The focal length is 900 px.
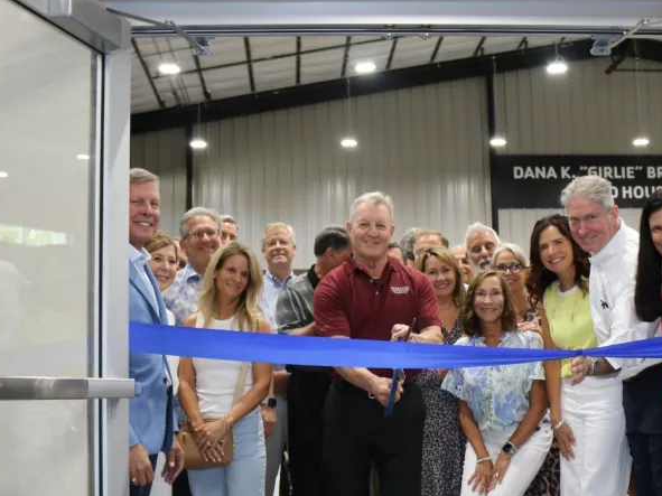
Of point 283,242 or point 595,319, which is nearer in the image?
point 595,319

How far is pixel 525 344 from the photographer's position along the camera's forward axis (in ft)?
13.8

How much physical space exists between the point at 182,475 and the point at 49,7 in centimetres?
299

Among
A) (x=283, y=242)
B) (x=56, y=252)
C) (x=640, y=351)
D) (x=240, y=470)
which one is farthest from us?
(x=283, y=242)

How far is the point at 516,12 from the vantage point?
249 cm

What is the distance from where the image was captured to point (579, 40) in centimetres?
1495

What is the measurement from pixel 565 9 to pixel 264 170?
12.6 meters

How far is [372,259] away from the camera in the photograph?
397cm

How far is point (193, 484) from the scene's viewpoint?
4.02m

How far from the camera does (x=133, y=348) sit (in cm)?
312

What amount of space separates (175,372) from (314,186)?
10813 mm

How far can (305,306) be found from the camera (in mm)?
4858

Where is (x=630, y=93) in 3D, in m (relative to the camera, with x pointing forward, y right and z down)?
(15.13, 5.08, -2.62)

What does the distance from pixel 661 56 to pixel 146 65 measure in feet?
28.4

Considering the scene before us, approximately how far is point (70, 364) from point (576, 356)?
7.34 ft

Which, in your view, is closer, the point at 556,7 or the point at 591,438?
the point at 556,7

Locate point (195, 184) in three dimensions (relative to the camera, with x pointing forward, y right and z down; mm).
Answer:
(14744, -2223, -1048)

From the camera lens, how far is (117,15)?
2427 millimetres

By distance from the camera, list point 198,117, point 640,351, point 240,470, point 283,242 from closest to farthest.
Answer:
point 640,351, point 240,470, point 283,242, point 198,117

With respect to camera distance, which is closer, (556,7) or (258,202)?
(556,7)

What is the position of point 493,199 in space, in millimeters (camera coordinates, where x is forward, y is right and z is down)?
(14770, 2686, -796)

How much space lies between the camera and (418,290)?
13.2ft

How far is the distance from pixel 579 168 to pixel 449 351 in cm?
1181
